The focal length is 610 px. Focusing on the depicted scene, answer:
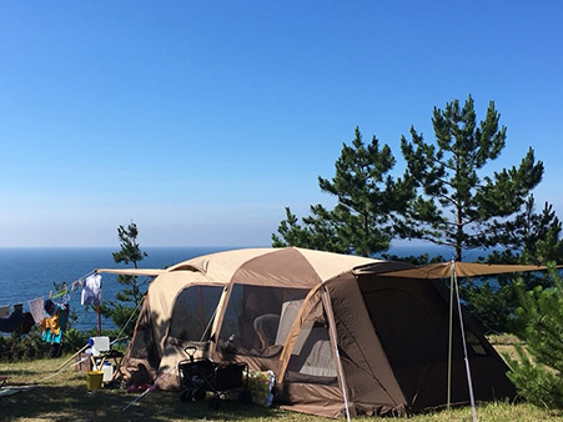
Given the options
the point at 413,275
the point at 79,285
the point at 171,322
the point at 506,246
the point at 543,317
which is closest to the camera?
the point at 543,317

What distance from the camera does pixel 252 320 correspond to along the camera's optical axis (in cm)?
947

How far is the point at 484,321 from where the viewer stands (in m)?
17.9

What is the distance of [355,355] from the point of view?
8384 millimetres

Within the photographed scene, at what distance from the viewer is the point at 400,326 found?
8851mm

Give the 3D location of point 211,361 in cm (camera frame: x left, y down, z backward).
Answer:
(103, 221, -895)

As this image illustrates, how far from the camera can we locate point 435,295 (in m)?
9.61

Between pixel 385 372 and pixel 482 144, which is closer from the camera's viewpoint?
pixel 385 372

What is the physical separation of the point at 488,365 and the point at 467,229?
10928 millimetres

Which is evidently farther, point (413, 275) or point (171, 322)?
point (171, 322)

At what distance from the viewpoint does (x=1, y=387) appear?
9757 millimetres

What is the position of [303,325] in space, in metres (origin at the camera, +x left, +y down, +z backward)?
(-0.31, 1.63, -8.77)

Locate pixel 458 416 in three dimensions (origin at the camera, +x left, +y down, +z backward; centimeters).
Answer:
(-211, 246, -753)

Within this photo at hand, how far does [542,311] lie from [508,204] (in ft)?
39.4

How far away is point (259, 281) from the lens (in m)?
9.42

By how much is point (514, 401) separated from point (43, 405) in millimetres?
6532

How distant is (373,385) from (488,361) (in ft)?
6.63

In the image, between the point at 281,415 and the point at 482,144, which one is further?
the point at 482,144

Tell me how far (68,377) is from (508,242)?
13.4 meters

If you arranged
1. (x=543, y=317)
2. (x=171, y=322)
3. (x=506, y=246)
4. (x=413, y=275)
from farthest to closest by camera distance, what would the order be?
(x=506, y=246)
(x=171, y=322)
(x=413, y=275)
(x=543, y=317)

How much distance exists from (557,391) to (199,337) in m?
5.40

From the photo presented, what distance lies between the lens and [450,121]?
1930 cm

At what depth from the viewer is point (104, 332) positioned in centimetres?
1738
